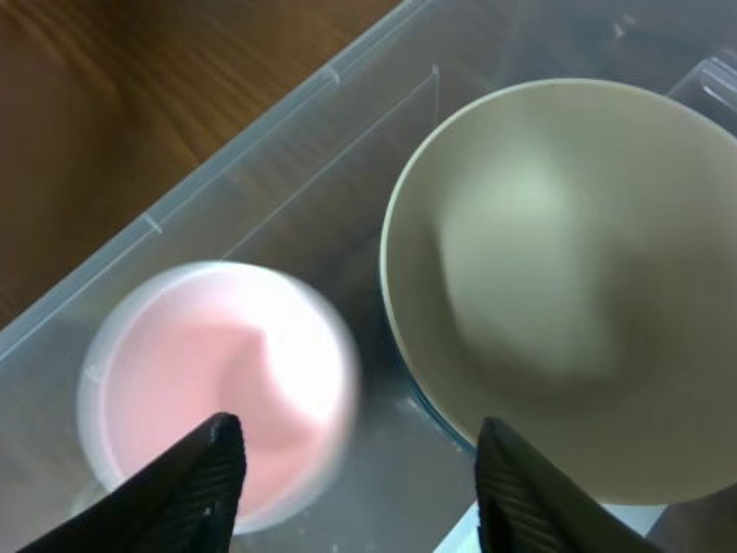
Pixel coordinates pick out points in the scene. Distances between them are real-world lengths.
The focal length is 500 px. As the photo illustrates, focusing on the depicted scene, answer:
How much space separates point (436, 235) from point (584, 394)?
0.356ft

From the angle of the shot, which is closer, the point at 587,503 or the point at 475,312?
the point at 587,503

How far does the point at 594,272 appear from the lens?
0.261m

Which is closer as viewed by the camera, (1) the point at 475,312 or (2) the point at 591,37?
(1) the point at 475,312

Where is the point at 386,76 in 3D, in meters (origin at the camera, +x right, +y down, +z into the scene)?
(0.011, -0.133, 0.331)

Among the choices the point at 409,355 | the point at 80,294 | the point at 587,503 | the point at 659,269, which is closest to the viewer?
the point at 587,503

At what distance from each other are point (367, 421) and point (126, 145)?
0.228m

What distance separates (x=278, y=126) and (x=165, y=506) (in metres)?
0.281

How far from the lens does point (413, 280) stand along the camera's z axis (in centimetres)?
22.9

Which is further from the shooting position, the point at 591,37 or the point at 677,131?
the point at 591,37

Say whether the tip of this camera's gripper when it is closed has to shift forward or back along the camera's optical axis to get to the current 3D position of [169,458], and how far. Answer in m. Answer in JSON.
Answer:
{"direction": "back", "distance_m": 0.017}

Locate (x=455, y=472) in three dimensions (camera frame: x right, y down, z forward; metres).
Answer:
(0.045, 0.102, 0.260)

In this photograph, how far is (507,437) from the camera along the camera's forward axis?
86mm

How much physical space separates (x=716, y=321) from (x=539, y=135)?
0.115 m

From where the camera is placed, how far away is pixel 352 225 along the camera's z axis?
29.9 cm

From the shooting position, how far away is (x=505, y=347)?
0.260m

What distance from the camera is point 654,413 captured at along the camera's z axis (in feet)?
0.728

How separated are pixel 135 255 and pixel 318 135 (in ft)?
0.440

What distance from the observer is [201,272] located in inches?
6.80

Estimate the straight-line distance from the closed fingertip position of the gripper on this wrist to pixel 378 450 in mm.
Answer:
177

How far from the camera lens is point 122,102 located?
32.2 centimetres

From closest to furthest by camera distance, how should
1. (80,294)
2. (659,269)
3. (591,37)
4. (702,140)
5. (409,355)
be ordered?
(409,355), (702,140), (659,269), (80,294), (591,37)

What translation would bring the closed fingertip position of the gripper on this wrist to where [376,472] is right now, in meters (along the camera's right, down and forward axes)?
(0.007, 0.067, 0.164)

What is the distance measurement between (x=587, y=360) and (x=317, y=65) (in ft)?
0.812

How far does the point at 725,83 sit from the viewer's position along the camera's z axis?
33.4cm

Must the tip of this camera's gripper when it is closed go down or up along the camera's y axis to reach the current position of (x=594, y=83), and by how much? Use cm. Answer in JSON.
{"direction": "up", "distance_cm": 12.0}

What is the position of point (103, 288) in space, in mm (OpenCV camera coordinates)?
(-155, 7, 285)
